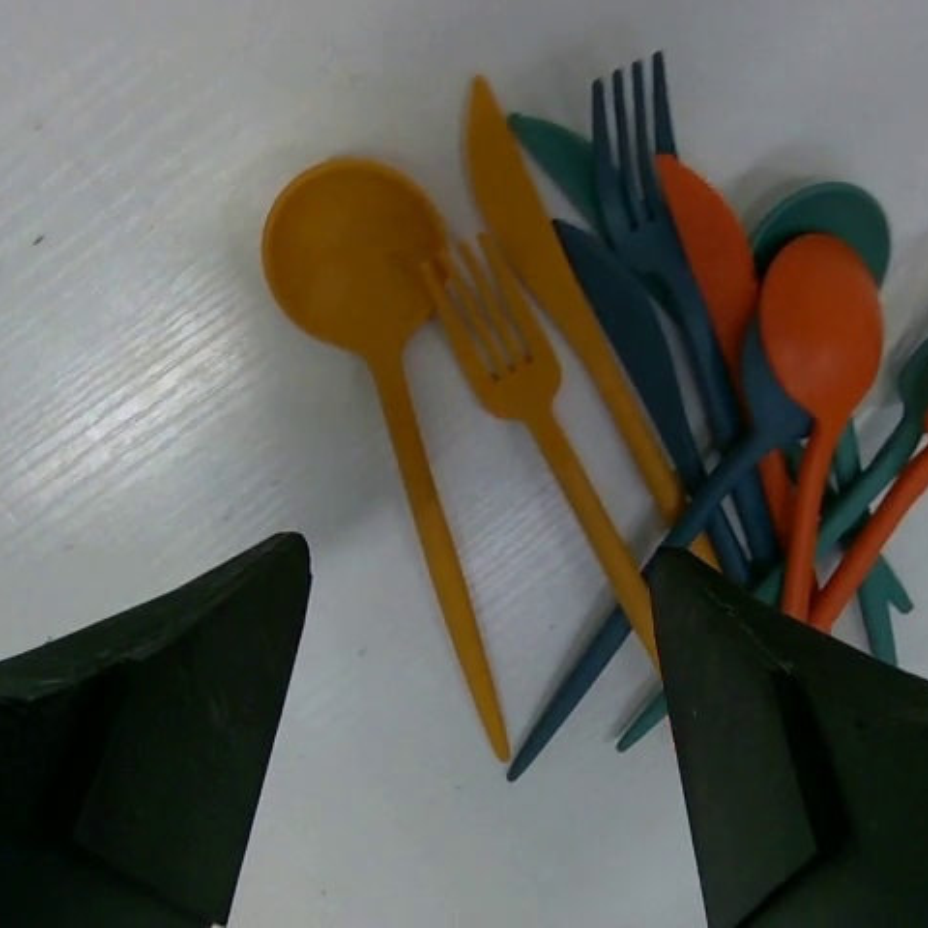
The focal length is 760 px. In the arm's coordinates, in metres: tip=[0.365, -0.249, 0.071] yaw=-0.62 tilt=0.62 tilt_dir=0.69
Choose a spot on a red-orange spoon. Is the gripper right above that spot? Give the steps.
Red-orange spoon: pixel (822, 327)
Where the gripper would land: (448, 474)
Error right in the picture ≈ 0.087 m
Error up in the picture ≈ 0.040 m
Picture right, in the arm's axes = (cos(yaw), sin(yaw)) = (cos(-0.62), sin(-0.62)) = (0.814, -0.581)
Picture up, in the arm's axes = (-sin(yaw), cos(yaw)) = (0.581, 0.814)
Move = error right × picture right + error up × picture up = 0.087 × (0.814, -0.581) + 0.040 × (0.581, 0.814) = (0.094, -0.018) m
Target = tip + move = (0.365, -0.249) + (0.094, -0.018) = (0.459, -0.267) m
Distance to move = √(0.094² + (-0.018)²) = 0.096 m
Lined up (within 0.02 m)? 0.096 ≥ 0.02, so no
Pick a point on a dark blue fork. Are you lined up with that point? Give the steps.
Dark blue fork: pixel (642, 232)
Where the gripper would land: (448, 474)
Error right in the picture ≈ 0.048 m
Error up in the picture ≈ 0.062 m
Picture right, in the arm's axes = (cos(yaw), sin(yaw)) = (cos(-0.62), sin(-0.62)) = (0.814, -0.581)
Picture up, in the arm's axes = (-sin(yaw), cos(yaw)) = (0.581, 0.814)
Move = error right × picture right + error up × picture up = 0.048 × (0.814, -0.581) + 0.062 × (0.581, 0.814) = (0.075, 0.023) m
Target = tip + move = (0.365, -0.249) + (0.075, 0.023) = (0.440, -0.226) m
Distance to move = √(0.075² + 0.023²) = 0.078 m
Lined up (within 0.02 m)? 0.078 ≥ 0.02, so no
